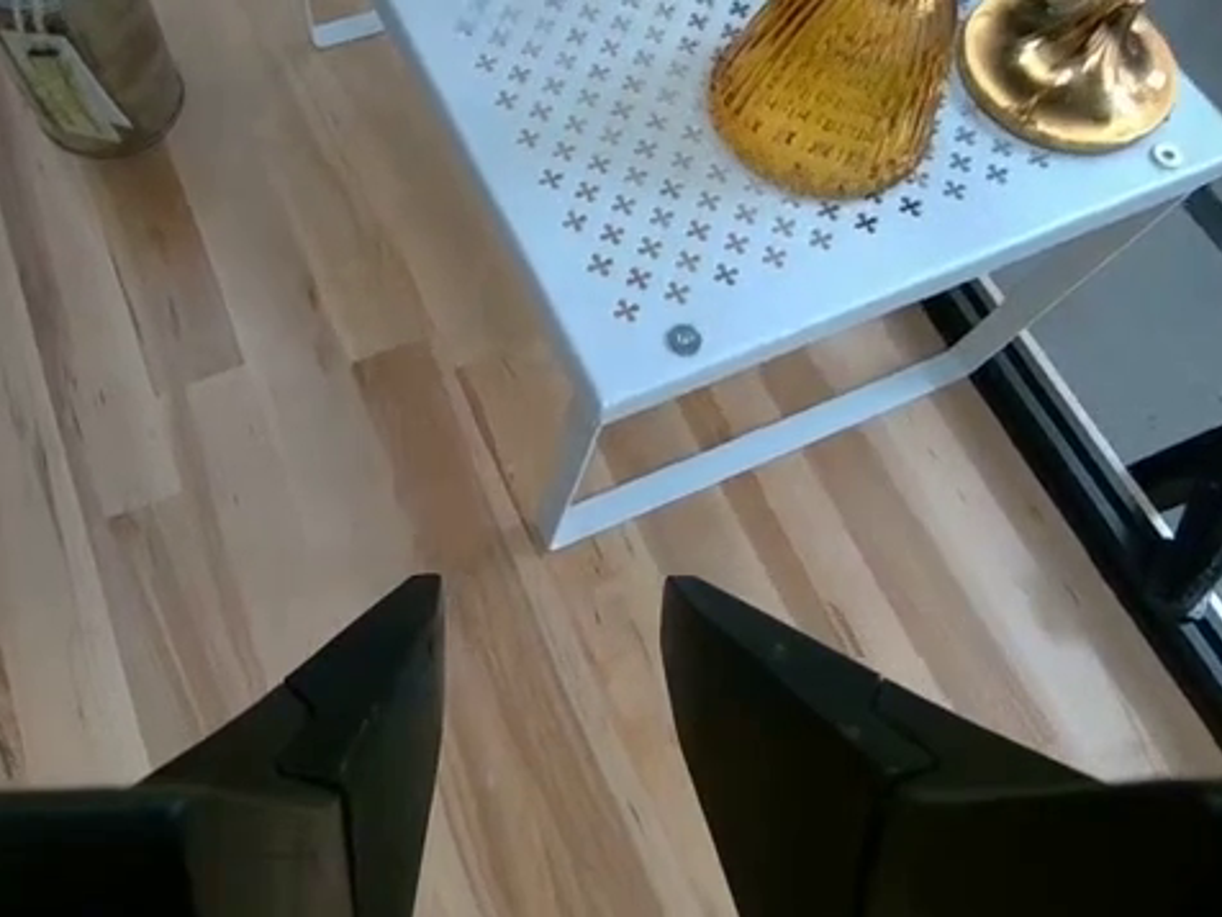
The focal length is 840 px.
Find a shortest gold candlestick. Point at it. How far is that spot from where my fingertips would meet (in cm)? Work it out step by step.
Where the fingertips would meet: at (570, 610), depth: about 10.9 cm
Shortest gold candlestick: at (1069, 60), depth: about 25.1 cm
Ahead = object depth - fingertip depth = 25.1 - 10.9 = 14.2 cm
Right of the fingertips: about 16.5 cm
Down from the fingertips: about -14.2 cm
Straight-line distance = sqrt(ahead^2 + right^2 + down^2) = sqrt(14.2^2 + 16.5^2 + (-14.2)^2) = 26.0 cm
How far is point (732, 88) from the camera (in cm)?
24.7
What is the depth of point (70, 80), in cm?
36.5
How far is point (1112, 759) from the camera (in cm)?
34.5
